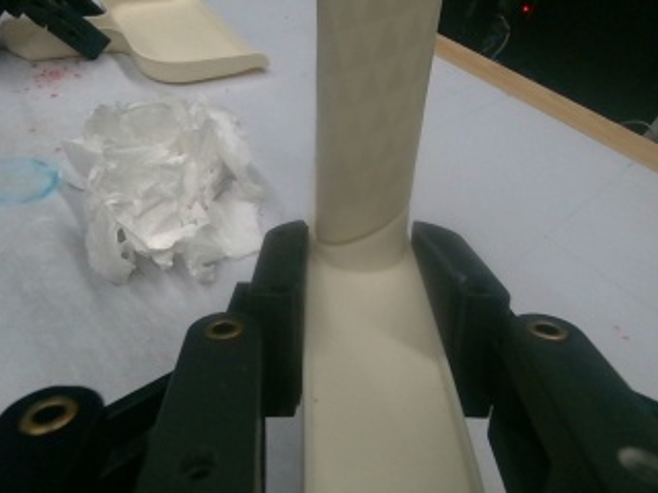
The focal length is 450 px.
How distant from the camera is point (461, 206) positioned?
29.3 cm

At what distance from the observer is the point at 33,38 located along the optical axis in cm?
33.5

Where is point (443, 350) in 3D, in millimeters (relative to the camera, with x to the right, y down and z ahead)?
(20, 18, 79)

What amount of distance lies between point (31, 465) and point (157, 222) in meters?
0.173

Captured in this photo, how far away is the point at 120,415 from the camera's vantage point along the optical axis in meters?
0.064

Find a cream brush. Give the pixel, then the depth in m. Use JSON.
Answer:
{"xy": [371, 101], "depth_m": 0.076}

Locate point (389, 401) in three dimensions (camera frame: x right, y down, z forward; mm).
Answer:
(10, 25, 71)

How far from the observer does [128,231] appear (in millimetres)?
203

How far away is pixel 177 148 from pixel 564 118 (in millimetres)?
381

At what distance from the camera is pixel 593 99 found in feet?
5.147

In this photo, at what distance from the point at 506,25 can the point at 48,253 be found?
1910mm

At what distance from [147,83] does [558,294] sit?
325 mm

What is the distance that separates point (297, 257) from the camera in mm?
91

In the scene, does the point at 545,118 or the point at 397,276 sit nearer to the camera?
the point at 397,276

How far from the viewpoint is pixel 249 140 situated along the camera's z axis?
0.310 metres

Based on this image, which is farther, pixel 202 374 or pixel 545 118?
pixel 545 118

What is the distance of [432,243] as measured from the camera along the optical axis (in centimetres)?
9.4

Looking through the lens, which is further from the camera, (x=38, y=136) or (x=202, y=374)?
(x=38, y=136)
